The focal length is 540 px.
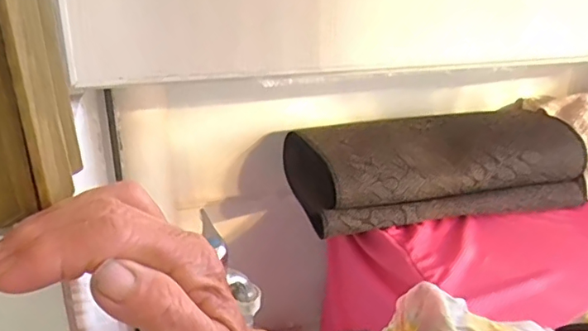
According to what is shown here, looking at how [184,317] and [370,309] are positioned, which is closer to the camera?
[184,317]

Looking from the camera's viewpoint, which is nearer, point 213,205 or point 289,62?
point 289,62

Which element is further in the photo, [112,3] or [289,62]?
[289,62]

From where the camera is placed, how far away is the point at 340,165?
73.7 cm

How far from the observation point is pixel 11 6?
19.7 cm

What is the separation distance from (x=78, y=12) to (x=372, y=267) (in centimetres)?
48.9

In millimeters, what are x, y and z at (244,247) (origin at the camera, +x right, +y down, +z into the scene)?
(-95, 157, 1030)

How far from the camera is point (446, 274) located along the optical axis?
24.96 inches

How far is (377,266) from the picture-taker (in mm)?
710

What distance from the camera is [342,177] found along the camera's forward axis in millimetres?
725

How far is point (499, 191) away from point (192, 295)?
659 millimetres

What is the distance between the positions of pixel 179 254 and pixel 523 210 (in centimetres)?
67.4

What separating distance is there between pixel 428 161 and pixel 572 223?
0.22m

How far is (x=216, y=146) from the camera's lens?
2.924ft

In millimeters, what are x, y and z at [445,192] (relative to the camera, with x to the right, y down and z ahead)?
(213, 38, 761)

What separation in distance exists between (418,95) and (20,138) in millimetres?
948

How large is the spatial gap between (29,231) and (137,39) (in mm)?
225

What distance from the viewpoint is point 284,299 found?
1.05 m

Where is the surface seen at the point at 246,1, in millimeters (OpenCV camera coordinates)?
(-36, -122, 400)

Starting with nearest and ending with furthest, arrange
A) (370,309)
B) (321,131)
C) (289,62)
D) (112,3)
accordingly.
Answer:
(112,3), (289,62), (370,309), (321,131)

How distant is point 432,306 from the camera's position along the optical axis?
26.8cm

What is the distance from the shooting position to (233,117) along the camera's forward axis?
2.871 ft

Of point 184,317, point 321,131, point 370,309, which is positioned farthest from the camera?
point 321,131
